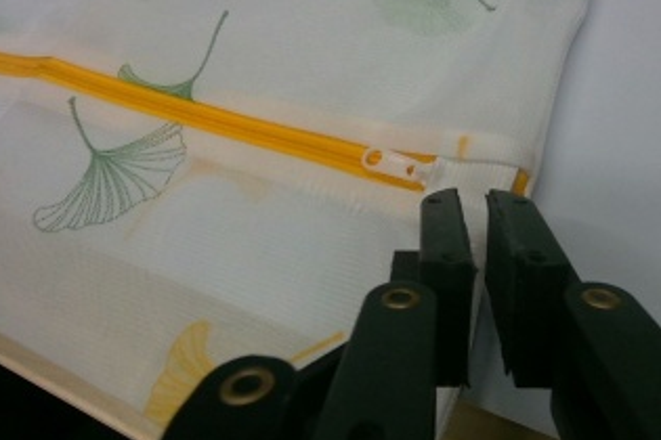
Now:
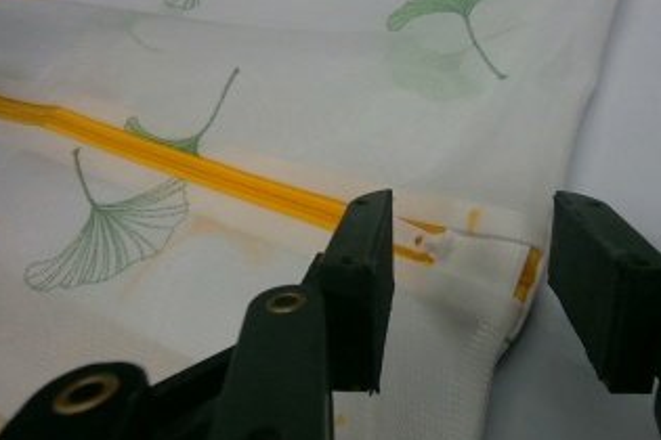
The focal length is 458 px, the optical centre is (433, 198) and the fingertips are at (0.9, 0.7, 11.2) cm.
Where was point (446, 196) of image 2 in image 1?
[436, 126]
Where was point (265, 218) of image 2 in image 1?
[261, 157]
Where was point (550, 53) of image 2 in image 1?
out of view
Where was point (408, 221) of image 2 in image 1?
[400, 152]
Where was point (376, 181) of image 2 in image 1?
[369, 116]
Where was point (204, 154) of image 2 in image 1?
[198, 98]
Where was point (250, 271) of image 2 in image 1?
[248, 207]
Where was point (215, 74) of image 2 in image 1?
[204, 19]
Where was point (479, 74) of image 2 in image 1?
[468, 7]
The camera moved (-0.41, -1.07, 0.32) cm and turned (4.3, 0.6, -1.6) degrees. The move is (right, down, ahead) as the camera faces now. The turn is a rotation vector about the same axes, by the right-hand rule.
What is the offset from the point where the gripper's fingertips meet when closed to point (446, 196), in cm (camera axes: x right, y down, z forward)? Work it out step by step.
Match in image 1: (436, 126)
Lens distortion: small
With the camera's turn undone = (436, 126) rotated by (-4.3, -0.6, 1.6) degrees = (433, 161)
Parallax in y = 161 - 196 = -35 px
Pixels from centre = 161 - 198 = -37 px
Depth = (focal length * move down - pixels from centre * move ahead) / parallax = (458 * (-1.07) - (-37) * 0.32) / (-35) = (-490.06 - (-11.84)) / (-35) = -478.22 / (-35) = 13.7 cm
Right of the camera = (x - centre x) * depth / focal length = (446 - 433) * 13.7 / 458 = 0.4 cm
Down from the camera = (y - centre y) * depth / focal length = (196 - 198) * 13.7 / 458 = -0.1 cm
From the fingertips = (right, down, depth) - fingertips = (0.4, -0.1, 13.7) - (0.9, 0.7, 11.2) = (-0.5, -0.8, 2.5) cm
Is that point where the fingertips would close? no
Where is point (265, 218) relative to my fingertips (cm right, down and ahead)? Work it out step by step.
Match in image 1: (261, 157)
Lens distortion: small
With the camera's turn undone = (261, 157) rotated by (-4.3, -0.6, 1.6) degrees = (257, 187)
Parallax in y = 187 - 218 = -31 px
Pixels from centre = 187 - 198 = -11 px
Depth = (focal length * move down - pixels from centre * move ahead) / parallax = (458 * (-1.07) - (-11) * 0.32) / (-31) = (-490.06 - (-3.52)) / (-31) = -486.54 / (-31) = 15.7 cm
Right of the camera = (x - centre x) * depth / focal length = (265 - 433) * 15.7 / 458 = -5.8 cm
Down from the camera = (y - centre y) * depth / focal length = (218 - 198) * 15.7 / 458 = 0.7 cm
From the fingertips = (right, down, depth) - fingertips = (-5.8, 0.7, 15.7) - (0.9, 0.7, 11.2) = (-6.7, 0.0, 4.5) cm
Is that point where the fingertips would close? no
